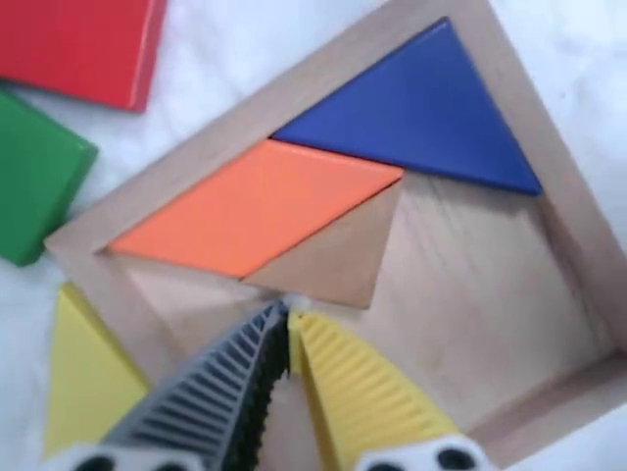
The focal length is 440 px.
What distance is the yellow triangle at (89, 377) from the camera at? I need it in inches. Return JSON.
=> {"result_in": 4.6}
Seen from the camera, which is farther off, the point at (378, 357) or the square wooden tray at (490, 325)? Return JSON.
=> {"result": "square wooden tray at (490, 325)"}
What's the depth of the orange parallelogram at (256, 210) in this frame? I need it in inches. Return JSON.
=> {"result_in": 4.4}
